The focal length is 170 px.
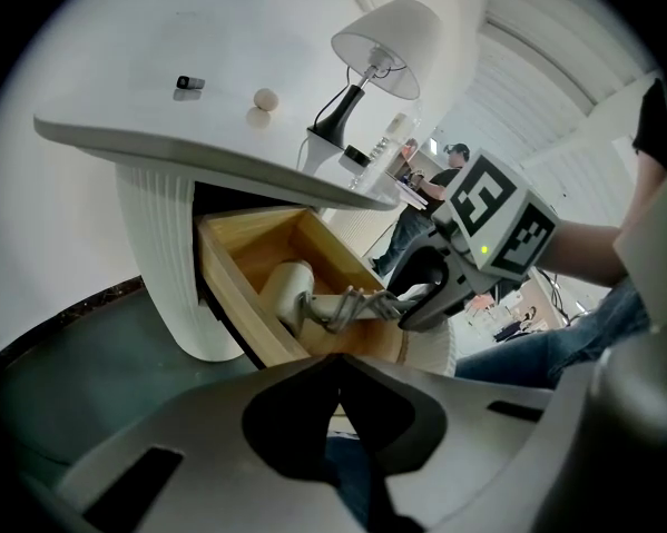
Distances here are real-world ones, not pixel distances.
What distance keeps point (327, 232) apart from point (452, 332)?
0.27 meters

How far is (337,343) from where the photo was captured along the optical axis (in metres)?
0.28

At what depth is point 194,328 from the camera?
0.30m

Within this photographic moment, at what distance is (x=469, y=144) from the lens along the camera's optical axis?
2.73 meters

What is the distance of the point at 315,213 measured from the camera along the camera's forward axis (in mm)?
343

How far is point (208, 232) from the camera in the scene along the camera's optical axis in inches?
6.71

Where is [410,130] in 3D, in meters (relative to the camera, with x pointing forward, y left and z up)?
(0.351, -0.199, 0.362)

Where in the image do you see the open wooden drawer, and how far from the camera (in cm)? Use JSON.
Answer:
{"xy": [238, 279], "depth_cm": 15.8}

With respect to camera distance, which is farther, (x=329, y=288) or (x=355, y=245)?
(x=355, y=245)

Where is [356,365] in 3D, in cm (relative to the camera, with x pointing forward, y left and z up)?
(8.9, -1.4, -5.8)

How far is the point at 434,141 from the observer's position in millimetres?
3846

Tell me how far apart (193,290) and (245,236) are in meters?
0.12

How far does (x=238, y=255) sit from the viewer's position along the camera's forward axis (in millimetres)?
275

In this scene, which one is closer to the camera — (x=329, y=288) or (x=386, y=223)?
(x=329, y=288)

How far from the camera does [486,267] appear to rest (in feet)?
0.31

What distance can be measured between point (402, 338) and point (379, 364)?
0.608ft

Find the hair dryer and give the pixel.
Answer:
[288, 292]

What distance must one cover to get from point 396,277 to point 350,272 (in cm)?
12.7

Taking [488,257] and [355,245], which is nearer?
[488,257]
